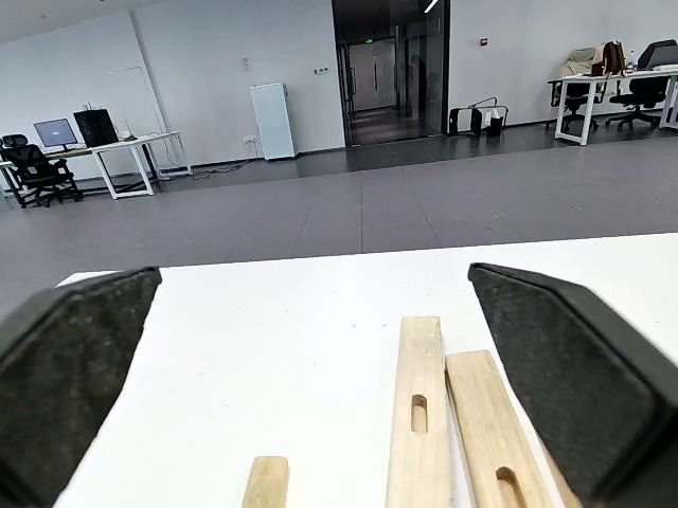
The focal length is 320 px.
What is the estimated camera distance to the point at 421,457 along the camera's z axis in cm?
21.3

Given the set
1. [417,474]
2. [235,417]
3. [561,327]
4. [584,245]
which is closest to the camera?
[561,327]

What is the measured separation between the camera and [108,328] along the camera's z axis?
7.5 centimetres

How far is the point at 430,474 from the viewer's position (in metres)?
0.204

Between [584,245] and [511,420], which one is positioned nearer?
[511,420]

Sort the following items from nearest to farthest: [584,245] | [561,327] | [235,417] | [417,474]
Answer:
[561,327], [417,474], [235,417], [584,245]

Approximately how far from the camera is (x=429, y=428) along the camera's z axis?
0.229 metres

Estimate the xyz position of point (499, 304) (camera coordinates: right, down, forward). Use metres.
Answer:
(0.042, 0.010, 0.083)

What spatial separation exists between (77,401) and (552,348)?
0.096 metres

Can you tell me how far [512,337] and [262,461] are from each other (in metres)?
0.229

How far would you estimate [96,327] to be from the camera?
0.231 feet

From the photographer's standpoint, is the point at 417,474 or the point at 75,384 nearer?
the point at 75,384

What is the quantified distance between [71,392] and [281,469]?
0.691ft

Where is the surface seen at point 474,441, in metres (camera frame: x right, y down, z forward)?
(0.092, 0.116, 0.213)

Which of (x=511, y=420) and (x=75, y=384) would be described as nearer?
(x=75, y=384)

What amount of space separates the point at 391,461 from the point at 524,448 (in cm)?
8.6

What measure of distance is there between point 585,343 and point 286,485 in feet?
0.758

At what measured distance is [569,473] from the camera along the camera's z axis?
2.41 inches

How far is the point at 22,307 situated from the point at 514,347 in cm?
10.6

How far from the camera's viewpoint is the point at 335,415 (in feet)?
0.882

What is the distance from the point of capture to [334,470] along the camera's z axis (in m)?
0.227

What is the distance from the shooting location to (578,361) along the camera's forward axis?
58 millimetres

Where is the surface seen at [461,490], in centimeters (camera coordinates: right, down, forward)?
(7.6, 13.6, 19.5)
